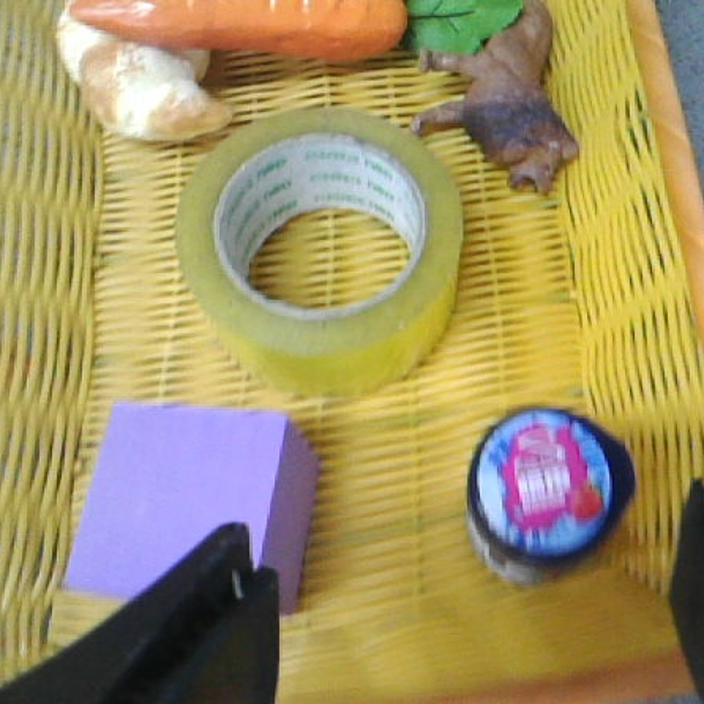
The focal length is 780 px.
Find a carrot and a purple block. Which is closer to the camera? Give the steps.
Carrot: pixel (327, 30), depth ≈ 35.2 cm
Purple block: pixel (180, 469), depth ≈ 25.4 cm
Comparison: 25.4 < 35.2
Closer to the camera: purple block
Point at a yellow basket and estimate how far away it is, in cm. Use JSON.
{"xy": [591, 307], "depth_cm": 33.5}
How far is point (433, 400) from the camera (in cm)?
33.0
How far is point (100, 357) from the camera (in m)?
0.34
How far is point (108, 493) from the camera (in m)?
0.25
